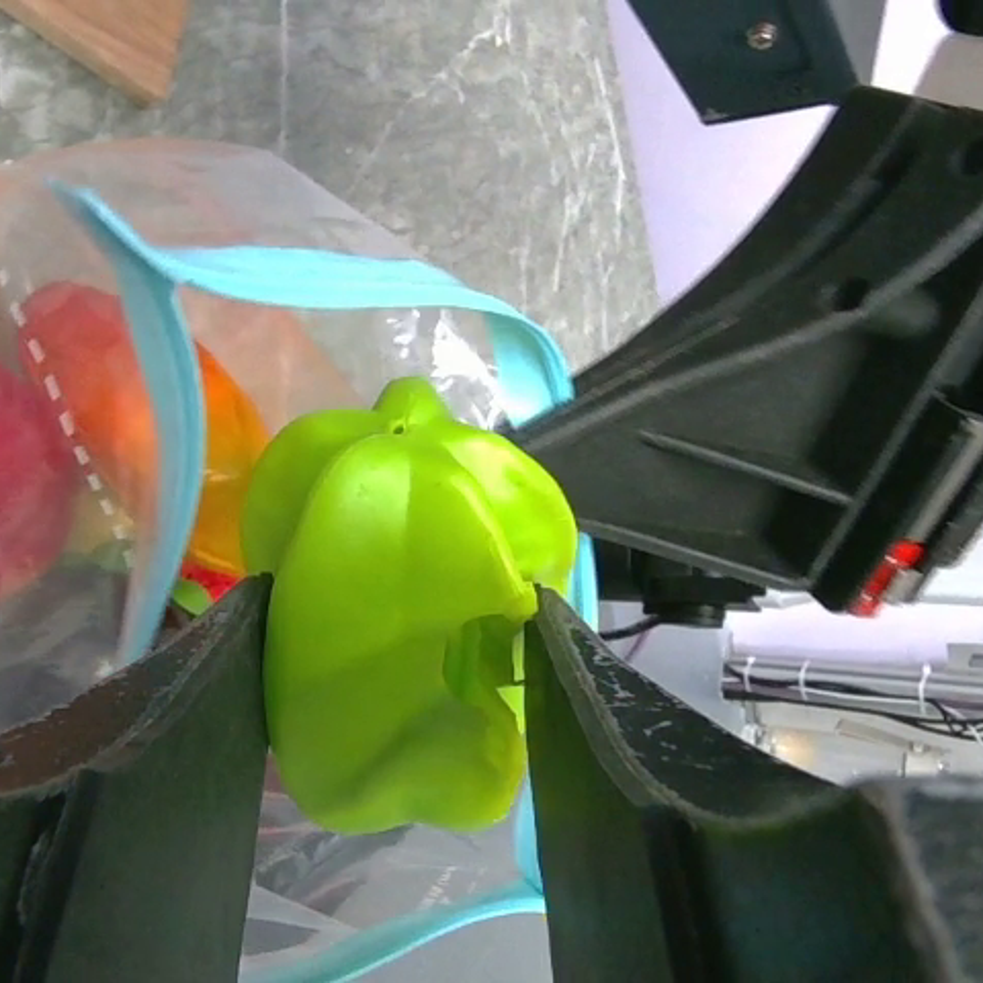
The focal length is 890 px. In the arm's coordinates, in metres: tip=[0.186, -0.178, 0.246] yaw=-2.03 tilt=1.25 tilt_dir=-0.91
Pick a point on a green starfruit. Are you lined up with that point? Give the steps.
Green starfruit: at (404, 523)
Spot straight below the gripper: (405, 600)
Error right in the picture ~ -0.015 m
Error up in the picture ~ 0.012 m
Picture right, in the arm's axes = (cos(yaw), sin(yaw)) = (cos(-2.03), sin(-2.03)) = (-0.443, -0.896)
Picture up, in the arm's axes = (-sin(yaw), cos(yaw)) = (0.896, -0.443)
Move = error right * picture right + error up * picture up = -0.015 * (-0.443, -0.896) + 0.012 * (0.896, -0.443) = (0.017, 0.008) m
Goal = tip + move = (0.186, -0.178) + (0.017, 0.008) = (0.203, -0.170) m
Length of the move = sqrt(0.017**2 + 0.008**2) = 0.019 m
Lined up (within 0.02 m)? 0.019 < 0.02, so yes
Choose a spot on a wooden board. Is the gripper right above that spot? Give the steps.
Wooden board: at (134, 50)
Spot straight below the gripper: (405, 600)
Error right in the picture ~ 0.076 m, ignoring height (the point only appears left of the landing spot because of the viewpoint)
Error up in the picture ~ 0.233 m
Picture right, in the arm's axes = (cos(yaw), sin(yaw)) = (cos(-2.03), sin(-2.03)) = (-0.443, -0.896)
Picture up, in the arm's axes = (-sin(yaw), cos(yaw)) = (0.896, -0.443)
Move = error right * picture right + error up * picture up = 0.076 * (-0.443, -0.896) + 0.233 * (0.896, -0.443) = (0.175, -0.171) m
Goal = tip + move = (0.186, -0.178) + (0.175, -0.171) = (0.361, -0.349) m
Length of the move = sqrt(0.175**2 + (-0.171)**2) = 0.245 m
Lined up (within 0.02 m)? 0.245 >= 0.02, so no
